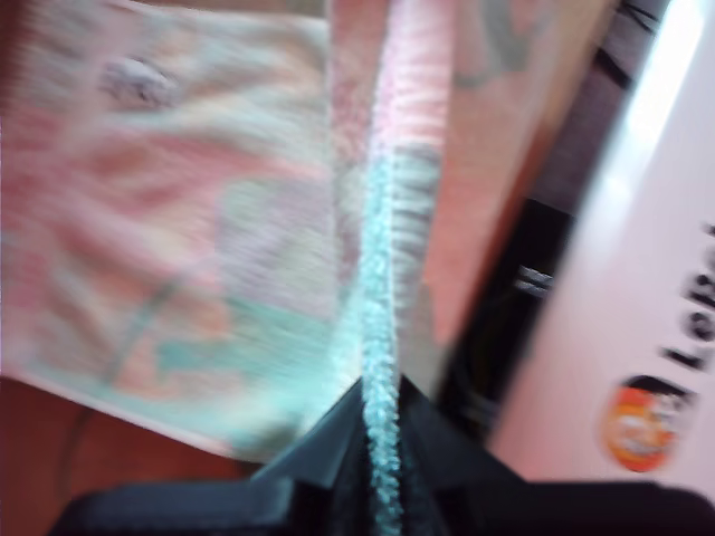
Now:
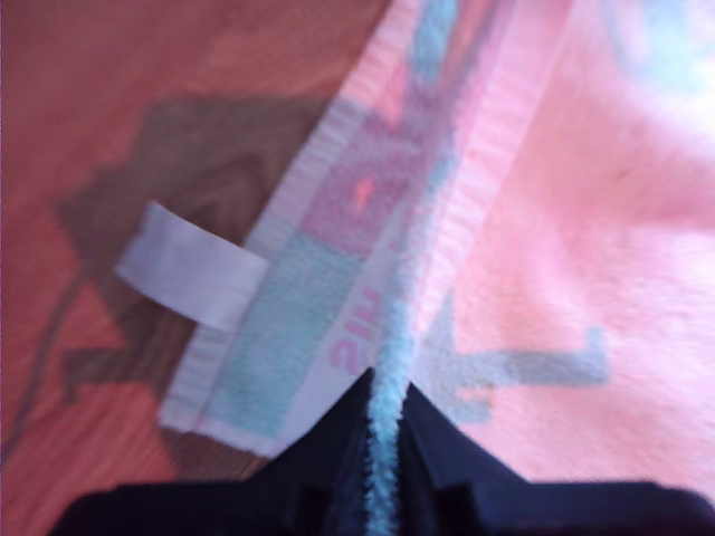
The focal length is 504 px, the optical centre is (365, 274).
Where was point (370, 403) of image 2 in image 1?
on the gripper
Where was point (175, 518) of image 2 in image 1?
on the gripper
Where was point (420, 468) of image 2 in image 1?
on the gripper
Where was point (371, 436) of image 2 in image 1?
on the gripper
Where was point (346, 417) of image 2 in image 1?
on the gripper
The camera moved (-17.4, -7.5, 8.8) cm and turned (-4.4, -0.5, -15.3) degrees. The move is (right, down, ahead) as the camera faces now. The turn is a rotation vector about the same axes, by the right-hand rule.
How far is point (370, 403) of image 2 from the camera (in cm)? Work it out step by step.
Same point in image 1: it moves with the camera, so can't triangulate
Estimated depth: about 11.0 cm
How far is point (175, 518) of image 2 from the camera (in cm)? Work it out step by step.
Same point in image 1: it moves with the camera, so can't triangulate
Estimated depth: about 5.4 cm
